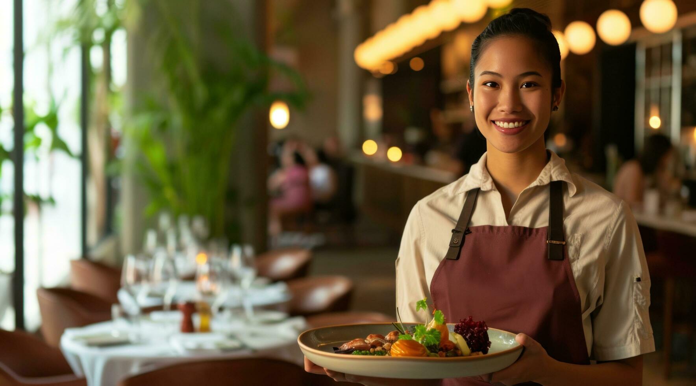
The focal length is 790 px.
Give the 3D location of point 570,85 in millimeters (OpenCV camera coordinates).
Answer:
(3088, -1496, 11016)

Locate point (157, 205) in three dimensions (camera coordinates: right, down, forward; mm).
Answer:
(-1590, 104, 6621)

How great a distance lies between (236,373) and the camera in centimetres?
260

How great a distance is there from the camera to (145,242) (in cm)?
681

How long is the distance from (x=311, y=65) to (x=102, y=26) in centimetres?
1489

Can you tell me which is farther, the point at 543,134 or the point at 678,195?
the point at 678,195

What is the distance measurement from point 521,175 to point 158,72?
5424 mm

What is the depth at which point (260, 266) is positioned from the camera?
230 inches

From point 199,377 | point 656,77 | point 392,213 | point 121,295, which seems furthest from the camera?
point 392,213

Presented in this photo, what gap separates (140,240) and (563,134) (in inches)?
245

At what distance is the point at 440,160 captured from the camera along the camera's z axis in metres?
12.9

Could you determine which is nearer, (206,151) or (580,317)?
(580,317)

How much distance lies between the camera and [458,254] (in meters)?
1.48

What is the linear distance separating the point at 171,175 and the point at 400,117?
40.2 ft

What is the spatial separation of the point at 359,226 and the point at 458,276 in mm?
12795

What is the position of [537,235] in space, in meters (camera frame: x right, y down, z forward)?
(0.34, 0.08, 1.44)

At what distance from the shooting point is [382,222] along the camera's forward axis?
14.1 m

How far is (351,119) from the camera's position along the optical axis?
18.4 m

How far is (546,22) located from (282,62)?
5.66 metres

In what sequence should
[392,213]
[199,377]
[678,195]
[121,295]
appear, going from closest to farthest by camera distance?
1. [199,377]
2. [121,295]
3. [678,195]
4. [392,213]

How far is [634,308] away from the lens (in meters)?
1.39

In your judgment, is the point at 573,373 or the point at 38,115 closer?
the point at 573,373

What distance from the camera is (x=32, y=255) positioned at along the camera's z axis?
541cm
